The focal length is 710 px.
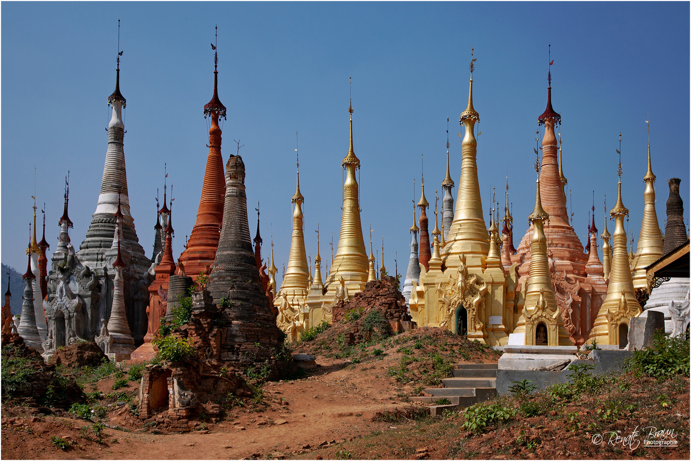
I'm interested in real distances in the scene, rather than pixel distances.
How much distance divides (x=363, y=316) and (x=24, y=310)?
18201mm

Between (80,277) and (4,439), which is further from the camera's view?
(80,277)

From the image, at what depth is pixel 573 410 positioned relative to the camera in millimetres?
10414

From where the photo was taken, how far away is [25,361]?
16.9 m

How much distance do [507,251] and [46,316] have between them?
79.0ft

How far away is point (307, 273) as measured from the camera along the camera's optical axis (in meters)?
41.6

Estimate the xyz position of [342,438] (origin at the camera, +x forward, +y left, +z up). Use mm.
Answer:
(13586, 57, -3971)

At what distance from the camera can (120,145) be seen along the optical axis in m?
41.5

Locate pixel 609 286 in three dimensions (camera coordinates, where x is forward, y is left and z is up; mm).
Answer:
(28984, -10746, -2273)

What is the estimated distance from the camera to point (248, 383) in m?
18.5

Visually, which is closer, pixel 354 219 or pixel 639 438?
pixel 639 438

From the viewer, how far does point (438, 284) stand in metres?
30.1

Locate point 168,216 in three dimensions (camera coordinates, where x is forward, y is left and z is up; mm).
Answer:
(41906, 10425, 844)

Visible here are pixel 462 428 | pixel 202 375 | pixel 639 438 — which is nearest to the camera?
pixel 639 438

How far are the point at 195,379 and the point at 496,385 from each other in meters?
6.87

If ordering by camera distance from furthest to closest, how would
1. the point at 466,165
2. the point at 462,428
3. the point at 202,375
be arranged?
the point at 466,165 > the point at 202,375 > the point at 462,428

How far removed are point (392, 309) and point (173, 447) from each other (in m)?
15.8

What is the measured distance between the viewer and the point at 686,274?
522 inches

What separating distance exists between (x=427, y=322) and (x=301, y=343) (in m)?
5.49

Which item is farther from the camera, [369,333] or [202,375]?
[369,333]

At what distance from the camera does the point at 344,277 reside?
35.8 metres

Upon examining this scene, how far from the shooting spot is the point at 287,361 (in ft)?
71.1

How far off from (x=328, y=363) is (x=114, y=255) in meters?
17.9
